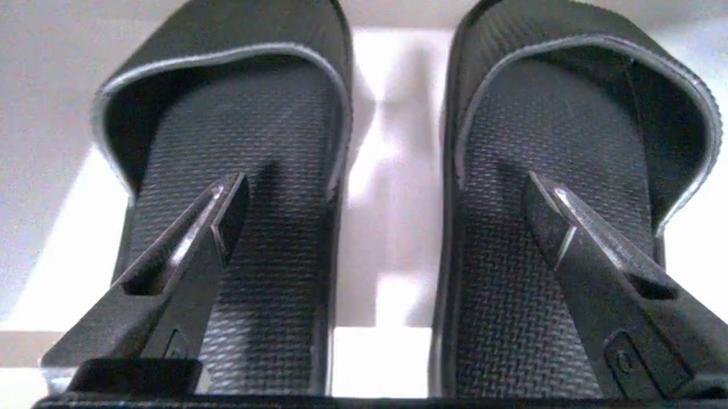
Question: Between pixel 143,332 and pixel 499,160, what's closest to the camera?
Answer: pixel 143,332

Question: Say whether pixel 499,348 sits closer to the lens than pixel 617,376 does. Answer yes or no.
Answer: No.

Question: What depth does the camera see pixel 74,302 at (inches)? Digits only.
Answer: 6.7

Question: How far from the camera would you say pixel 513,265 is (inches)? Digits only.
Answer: 5.4

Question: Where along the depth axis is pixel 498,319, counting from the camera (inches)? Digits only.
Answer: 5.2

